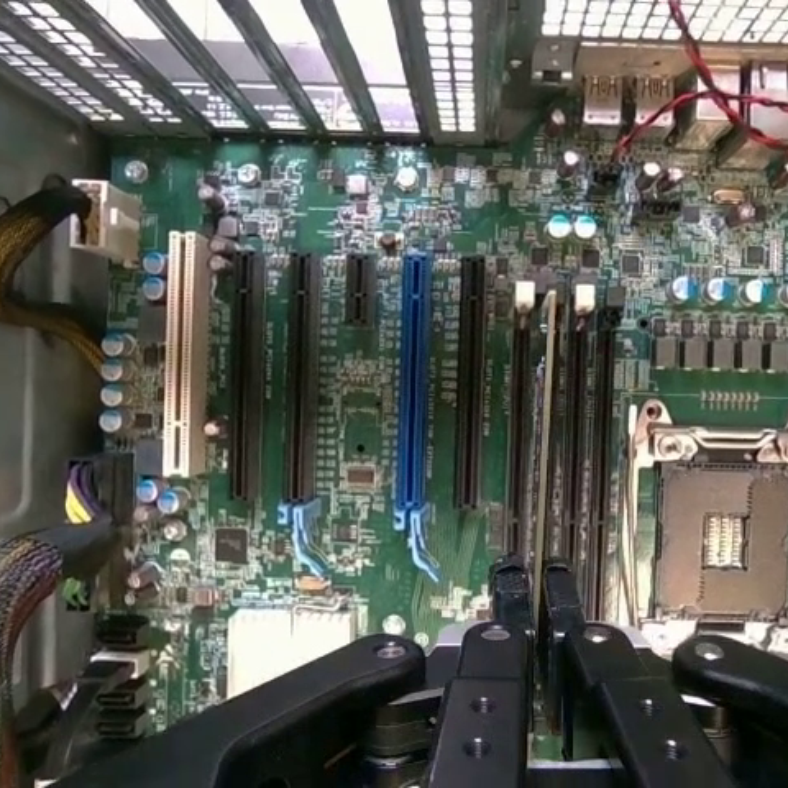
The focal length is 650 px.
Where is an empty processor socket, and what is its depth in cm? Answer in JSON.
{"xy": [724, 536], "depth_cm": 23.6}
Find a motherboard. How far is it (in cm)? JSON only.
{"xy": [348, 427], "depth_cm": 23.8}
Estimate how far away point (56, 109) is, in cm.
21.3
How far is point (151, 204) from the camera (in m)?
0.24
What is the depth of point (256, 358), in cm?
23.2
